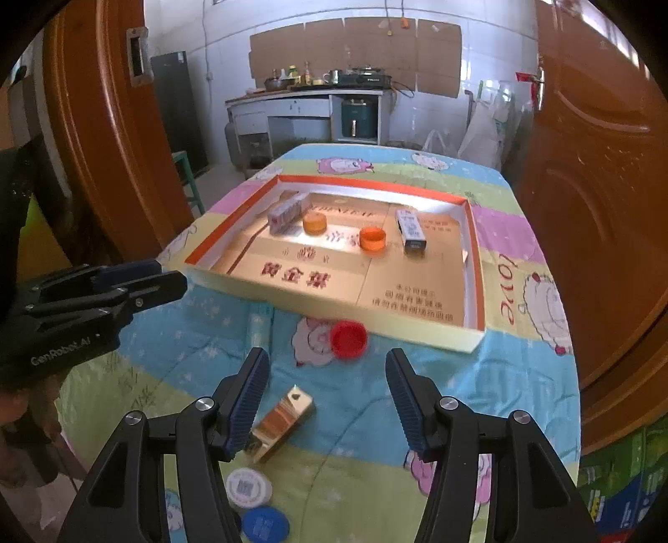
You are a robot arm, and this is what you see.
Kindly provide the distance between the red cap at (349, 338) and the small gold box at (293, 408). About 7.3 cm
More than 7 cm wide: is that true of the red cap? No
Can you tell how far the small gold box is from the camera? About 15.8 cm
So how far away from us is the red cap in this picture? About 20.5 cm
